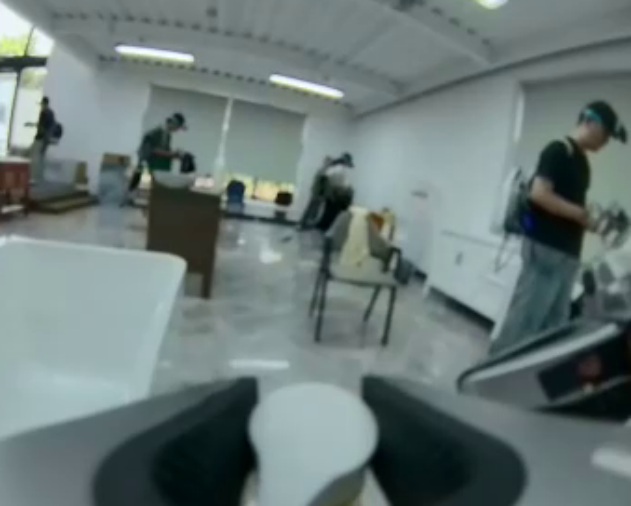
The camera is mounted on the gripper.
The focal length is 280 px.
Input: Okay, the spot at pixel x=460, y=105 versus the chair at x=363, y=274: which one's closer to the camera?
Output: The chair at x=363, y=274
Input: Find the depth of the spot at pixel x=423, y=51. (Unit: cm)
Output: 293.0 cm
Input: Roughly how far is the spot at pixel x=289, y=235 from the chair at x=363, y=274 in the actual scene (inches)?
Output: 126.3 in
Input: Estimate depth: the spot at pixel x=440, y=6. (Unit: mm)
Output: 1977 mm
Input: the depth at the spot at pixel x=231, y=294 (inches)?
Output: 80.8 in
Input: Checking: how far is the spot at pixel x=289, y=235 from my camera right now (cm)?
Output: 480.2 cm
